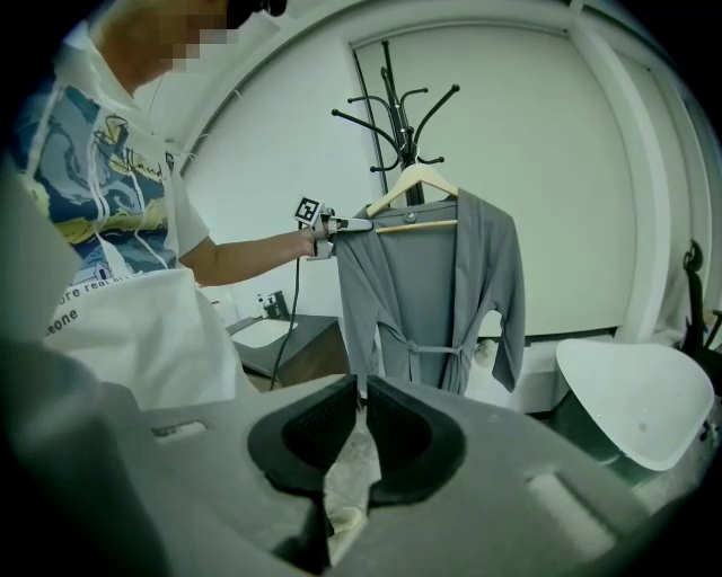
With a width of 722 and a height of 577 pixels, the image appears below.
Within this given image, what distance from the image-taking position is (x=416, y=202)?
1.431 ft

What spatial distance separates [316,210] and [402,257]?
247 mm

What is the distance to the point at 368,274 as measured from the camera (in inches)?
17.72

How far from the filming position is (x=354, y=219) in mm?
405

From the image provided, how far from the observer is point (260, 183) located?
1004 millimetres

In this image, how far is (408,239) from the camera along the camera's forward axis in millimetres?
426

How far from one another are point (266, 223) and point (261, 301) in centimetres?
53.4

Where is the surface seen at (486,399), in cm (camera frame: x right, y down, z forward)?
(64.7, 58.9, 67.1)

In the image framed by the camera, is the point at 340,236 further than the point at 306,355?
No

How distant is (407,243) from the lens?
42.9 centimetres

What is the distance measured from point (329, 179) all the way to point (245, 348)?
95.5 centimetres

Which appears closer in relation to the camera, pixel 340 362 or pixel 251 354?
pixel 251 354

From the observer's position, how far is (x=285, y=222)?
98.2cm

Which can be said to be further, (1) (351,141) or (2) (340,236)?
(1) (351,141)

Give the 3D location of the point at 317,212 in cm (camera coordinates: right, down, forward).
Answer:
(-10.6, -17.6, 37.8)

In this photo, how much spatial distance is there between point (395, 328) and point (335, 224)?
317 millimetres

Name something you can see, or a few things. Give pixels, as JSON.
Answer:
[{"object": "rack", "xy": [401, 113]}, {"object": "garment", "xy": [430, 293]}, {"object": "hanger", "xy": [413, 182]}]

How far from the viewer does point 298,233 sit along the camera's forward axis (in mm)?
411
